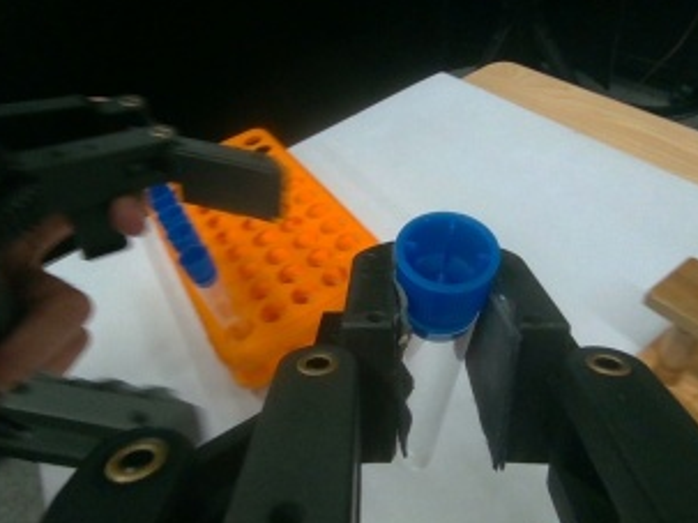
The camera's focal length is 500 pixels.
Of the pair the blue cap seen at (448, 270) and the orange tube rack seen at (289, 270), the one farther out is the orange tube rack.
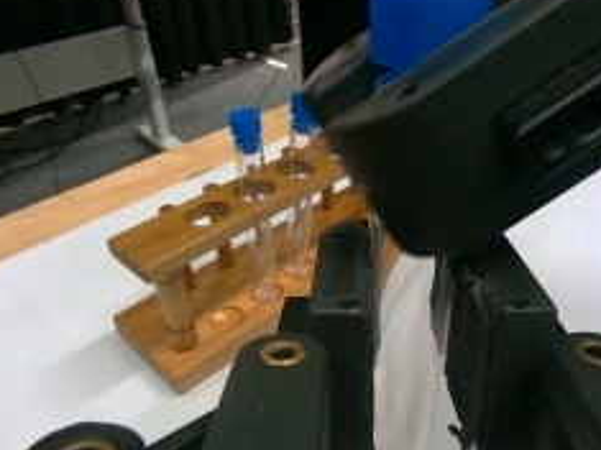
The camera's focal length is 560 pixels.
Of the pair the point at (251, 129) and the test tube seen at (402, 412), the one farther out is the point at (251, 129).
